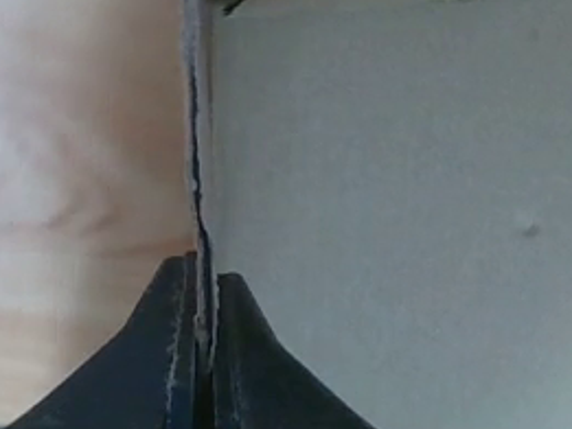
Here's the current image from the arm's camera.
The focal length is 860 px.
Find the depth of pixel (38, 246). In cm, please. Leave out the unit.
16.1

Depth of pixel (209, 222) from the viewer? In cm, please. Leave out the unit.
16.0

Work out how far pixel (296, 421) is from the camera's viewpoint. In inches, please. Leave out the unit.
3.3

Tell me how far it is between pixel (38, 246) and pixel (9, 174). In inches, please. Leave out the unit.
0.6

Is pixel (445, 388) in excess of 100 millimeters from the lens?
Yes

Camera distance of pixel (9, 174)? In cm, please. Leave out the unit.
15.5

